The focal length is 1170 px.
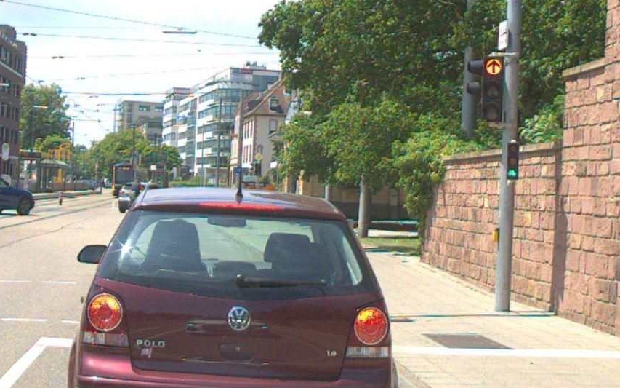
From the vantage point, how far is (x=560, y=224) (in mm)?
15386

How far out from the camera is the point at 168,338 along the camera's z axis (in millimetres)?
5327

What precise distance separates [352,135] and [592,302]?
3082 centimetres

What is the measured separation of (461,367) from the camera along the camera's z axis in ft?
32.2

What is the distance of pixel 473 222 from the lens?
1995 cm

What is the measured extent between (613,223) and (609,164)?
0.63 m

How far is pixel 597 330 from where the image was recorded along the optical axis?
13.1m

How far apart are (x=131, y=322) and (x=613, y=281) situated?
8.79 meters

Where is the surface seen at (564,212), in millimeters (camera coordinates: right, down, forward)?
(3202, 223, 15111)

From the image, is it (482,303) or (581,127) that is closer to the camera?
(581,127)

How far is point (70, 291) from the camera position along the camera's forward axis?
15611mm

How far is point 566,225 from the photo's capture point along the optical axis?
14.9m

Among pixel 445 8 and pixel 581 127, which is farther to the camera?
pixel 445 8

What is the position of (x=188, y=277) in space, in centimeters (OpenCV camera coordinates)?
(-59, 39, 568)

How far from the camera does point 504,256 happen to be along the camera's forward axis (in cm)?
1533

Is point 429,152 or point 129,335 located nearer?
point 129,335

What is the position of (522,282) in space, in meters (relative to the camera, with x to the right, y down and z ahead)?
(3.00, 1.19, 16.95)

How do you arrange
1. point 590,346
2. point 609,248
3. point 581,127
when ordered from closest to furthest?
1. point 590,346
2. point 609,248
3. point 581,127

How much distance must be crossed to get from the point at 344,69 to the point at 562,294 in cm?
1616

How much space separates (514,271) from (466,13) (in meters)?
8.46

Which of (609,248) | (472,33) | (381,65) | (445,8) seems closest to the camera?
(609,248)

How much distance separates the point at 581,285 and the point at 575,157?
59.8 inches

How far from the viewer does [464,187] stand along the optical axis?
811 inches
